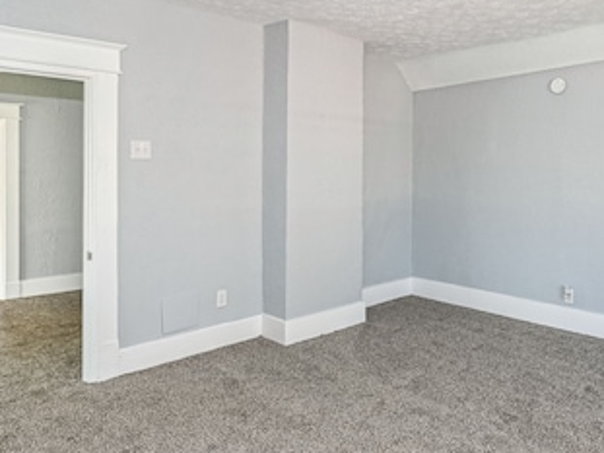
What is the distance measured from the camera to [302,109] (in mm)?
4500

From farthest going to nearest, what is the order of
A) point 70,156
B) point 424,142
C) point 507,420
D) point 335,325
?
point 70,156 > point 424,142 > point 335,325 > point 507,420

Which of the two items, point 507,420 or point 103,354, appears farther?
point 103,354

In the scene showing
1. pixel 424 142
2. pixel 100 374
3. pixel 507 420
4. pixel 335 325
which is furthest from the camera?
pixel 424 142

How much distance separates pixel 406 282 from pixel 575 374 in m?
2.54

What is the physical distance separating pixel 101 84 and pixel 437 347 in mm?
3083

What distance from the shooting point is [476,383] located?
362 centimetres

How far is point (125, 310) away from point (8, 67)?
1710 millimetres

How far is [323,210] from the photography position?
4.74 metres

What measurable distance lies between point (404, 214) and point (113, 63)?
10.9ft

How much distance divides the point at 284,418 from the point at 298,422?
0.10m

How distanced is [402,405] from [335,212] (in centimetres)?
189

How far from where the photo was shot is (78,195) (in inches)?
276

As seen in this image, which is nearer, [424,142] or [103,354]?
[103,354]

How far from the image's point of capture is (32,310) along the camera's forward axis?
6.13 meters

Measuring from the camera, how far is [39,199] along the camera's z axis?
6829 mm

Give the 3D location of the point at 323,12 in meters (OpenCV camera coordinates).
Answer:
(0.17, -1.60, 4.03)

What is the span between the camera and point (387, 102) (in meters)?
5.73

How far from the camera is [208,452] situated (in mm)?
3027

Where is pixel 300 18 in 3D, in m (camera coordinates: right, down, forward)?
(0.00, -1.63, 4.24)

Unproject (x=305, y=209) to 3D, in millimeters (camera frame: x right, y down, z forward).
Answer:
(63, -157, 4622)

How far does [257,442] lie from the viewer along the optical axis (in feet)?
10.1

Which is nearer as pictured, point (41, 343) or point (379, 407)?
point (379, 407)
